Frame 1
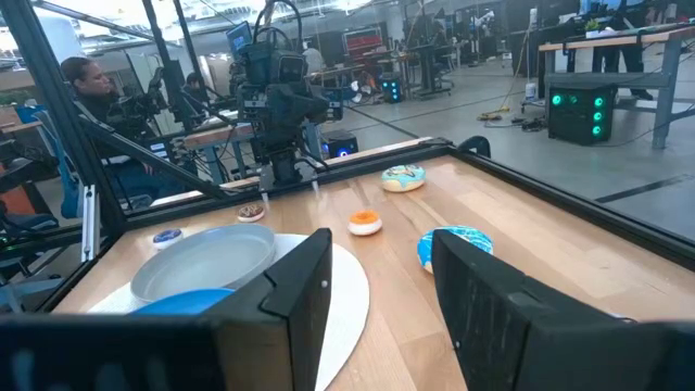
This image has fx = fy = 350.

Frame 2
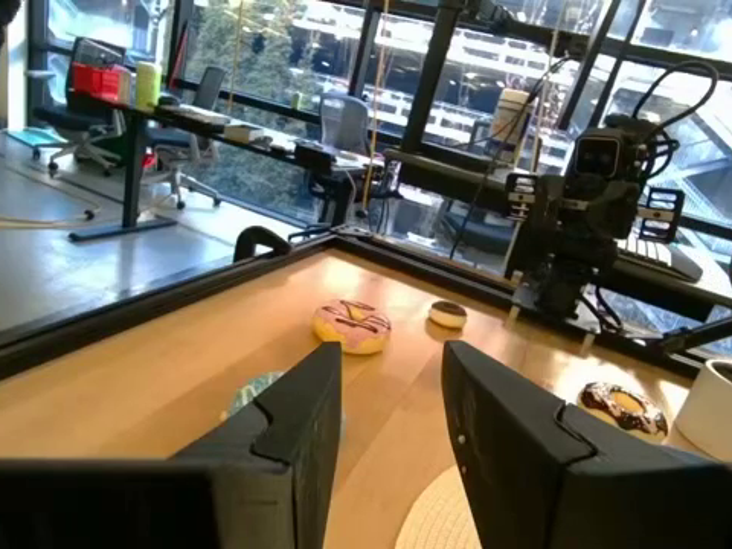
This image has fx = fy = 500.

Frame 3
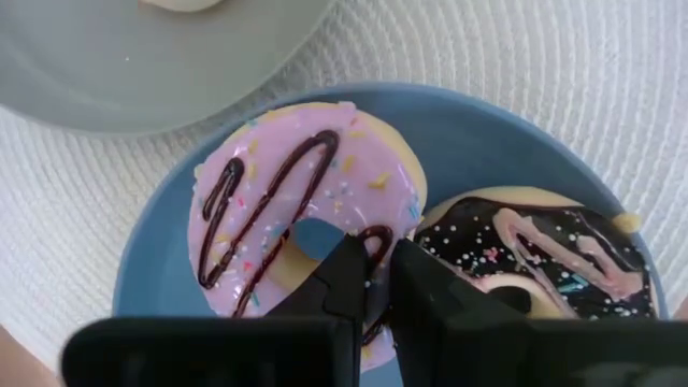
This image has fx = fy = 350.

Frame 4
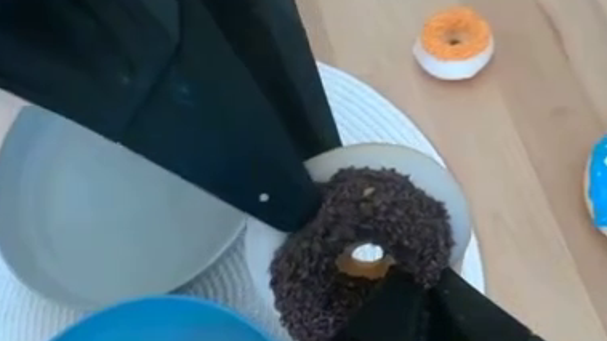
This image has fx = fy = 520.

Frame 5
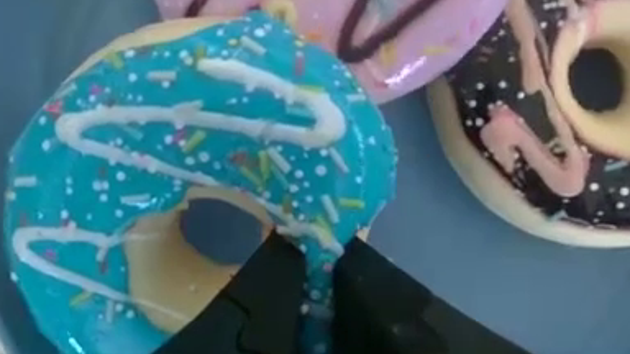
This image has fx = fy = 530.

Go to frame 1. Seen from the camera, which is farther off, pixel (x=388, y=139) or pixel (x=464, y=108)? pixel (x=464, y=108)
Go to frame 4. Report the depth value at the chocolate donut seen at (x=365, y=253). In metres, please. 0.11
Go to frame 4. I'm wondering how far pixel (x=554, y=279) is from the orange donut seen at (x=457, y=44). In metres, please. 0.16
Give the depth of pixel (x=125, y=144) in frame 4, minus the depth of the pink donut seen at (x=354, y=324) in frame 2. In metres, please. -0.39
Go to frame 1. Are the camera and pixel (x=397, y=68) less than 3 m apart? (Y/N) N
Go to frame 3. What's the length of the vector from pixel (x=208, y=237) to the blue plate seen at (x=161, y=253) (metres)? 0.05
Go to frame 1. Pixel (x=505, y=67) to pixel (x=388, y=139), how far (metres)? 2.24
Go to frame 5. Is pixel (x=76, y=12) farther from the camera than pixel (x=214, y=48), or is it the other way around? pixel (x=76, y=12)
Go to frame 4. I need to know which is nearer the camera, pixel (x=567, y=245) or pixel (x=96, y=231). pixel (x=567, y=245)
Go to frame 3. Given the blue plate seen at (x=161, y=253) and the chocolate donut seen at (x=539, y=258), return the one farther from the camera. blue plate
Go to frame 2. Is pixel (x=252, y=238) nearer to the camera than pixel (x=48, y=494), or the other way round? pixel (x=48, y=494)
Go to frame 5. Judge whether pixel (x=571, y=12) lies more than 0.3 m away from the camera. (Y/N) N
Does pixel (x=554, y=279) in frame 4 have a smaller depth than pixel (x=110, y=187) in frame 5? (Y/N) N
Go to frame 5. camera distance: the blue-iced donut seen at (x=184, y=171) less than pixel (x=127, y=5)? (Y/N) Y
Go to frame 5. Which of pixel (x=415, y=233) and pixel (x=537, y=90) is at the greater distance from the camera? pixel (x=415, y=233)
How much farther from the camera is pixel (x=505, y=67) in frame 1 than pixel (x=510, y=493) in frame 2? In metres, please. 4.48
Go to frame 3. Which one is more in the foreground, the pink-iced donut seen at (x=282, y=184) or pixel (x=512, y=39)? pink-iced donut seen at (x=282, y=184)
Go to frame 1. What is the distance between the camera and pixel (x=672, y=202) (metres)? 1.92
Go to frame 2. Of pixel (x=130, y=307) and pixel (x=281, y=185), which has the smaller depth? pixel (x=130, y=307)
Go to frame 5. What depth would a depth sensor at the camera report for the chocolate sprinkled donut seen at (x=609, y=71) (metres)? 0.14
